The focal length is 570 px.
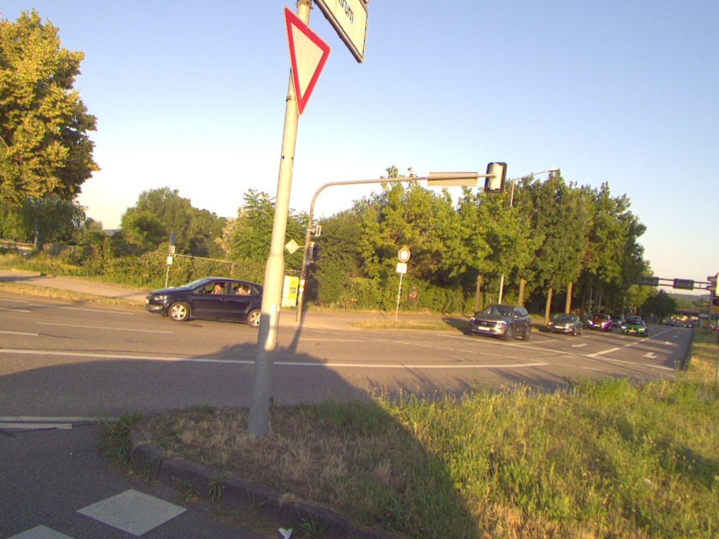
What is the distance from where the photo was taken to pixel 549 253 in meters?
41.3

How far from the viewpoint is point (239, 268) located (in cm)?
3042

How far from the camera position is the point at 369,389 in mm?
9028

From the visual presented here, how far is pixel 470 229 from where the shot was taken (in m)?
35.4

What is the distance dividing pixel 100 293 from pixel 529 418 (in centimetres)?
1927

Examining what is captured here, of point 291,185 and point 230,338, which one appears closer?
point 291,185

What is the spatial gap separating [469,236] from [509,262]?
418 cm

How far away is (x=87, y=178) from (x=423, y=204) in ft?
58.8

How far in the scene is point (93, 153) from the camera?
2162cm

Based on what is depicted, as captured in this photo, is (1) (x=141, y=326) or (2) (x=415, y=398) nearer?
(2) (x=415, y=398)

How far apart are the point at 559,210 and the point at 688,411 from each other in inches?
1338

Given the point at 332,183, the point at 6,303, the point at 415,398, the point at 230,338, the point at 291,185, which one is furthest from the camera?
the point at 332,183

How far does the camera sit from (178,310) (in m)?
16.5

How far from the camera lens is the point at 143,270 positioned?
30331mm

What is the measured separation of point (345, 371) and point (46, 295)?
12739mm

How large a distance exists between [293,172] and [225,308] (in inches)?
504

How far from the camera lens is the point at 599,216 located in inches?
2391

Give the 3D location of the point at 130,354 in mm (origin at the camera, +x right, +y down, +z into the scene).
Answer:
(-3848, 1382, 9250)

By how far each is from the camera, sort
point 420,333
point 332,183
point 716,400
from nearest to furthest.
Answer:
point 716,400 < point 332,183 < point 420,333

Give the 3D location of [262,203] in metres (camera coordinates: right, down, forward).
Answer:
(-5.61, -3.63, 32.54)

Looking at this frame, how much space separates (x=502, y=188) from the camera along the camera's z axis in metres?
19.5

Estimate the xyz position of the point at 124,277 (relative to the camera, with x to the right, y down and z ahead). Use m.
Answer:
(-12.55, 0.41, 29.39)

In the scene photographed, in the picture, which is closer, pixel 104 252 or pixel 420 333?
pixel 420 333
